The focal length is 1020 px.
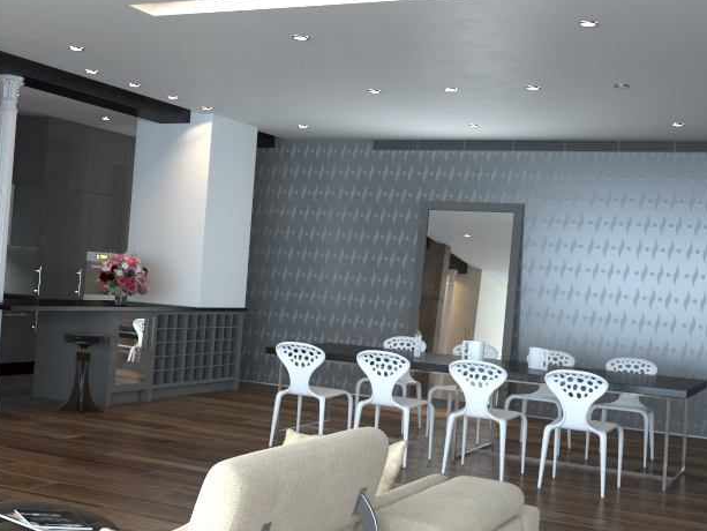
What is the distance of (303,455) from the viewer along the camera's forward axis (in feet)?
7.82

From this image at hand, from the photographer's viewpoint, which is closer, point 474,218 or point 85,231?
point 474,218

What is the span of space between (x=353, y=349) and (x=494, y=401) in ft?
4.25

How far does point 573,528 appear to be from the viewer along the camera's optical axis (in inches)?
235

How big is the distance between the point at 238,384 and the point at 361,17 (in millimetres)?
6151

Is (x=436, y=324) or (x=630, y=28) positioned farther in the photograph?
(x=436, y=324)

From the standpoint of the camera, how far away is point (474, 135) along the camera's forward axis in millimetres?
11145

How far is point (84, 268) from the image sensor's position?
41.0ft

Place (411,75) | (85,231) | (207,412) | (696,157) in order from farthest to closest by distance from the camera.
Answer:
(85,231)
(696,157)
(207,412)
(411,75)

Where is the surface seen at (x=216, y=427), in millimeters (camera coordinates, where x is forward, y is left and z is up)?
(8775, 1174, -1383)

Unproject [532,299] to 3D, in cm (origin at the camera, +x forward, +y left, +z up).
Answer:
(1111, -193, -37)

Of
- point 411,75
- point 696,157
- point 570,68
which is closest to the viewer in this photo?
point 570,68

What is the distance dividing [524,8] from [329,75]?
2667mm

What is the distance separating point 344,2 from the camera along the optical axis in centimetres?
613

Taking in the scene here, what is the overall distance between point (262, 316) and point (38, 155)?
326 cm

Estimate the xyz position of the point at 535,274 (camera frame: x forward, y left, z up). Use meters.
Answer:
(11.10, -1.97, -0.09)

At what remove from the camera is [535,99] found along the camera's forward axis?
882 centimetres

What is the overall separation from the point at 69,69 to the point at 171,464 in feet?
12.4

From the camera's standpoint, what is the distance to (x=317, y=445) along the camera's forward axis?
8.13ft

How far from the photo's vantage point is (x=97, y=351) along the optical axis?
31.6ft

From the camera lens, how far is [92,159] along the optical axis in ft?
41.1

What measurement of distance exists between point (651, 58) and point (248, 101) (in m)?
4.19

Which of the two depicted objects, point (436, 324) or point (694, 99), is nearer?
point (694, 99)
